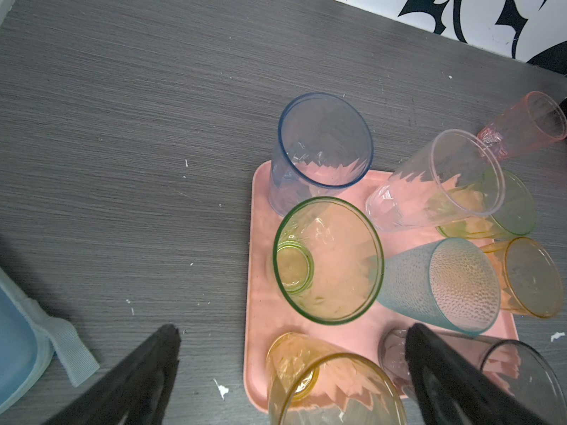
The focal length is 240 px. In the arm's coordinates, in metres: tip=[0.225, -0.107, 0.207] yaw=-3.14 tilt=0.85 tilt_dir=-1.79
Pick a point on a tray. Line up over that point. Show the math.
Tray: at (273, 317)
Where the gripper would land: (247, 312)
Error right in the image ≈ 0.030 m
Error up in the image ≈ -0.006 m
Image right, in the arm's axes = (cos(yaw), sin(yaw)) = (cos(-3.14), sin(-3.14)) = (-1.000, -0.002)
Image up, in the arm's axes = (-sin(yaw), cos(yaw)) = (0.002, -1.000)
Move = error right * image right + error up * image up = 0.030 * (-1.000, -0.002) + (-0.006) * (0.002, -1.000) = (-0.030, 0.006) m
Goal = tip + move = (0.225, -0.107) + (-0.030, 0.006) = (0.195, -0.101) m
Length of the move = sqrt((-0.030)^2 + 0.006^2) = 0.031 m
Lined up already (within 0.02 m)? 0.031 >= 0.02, so no
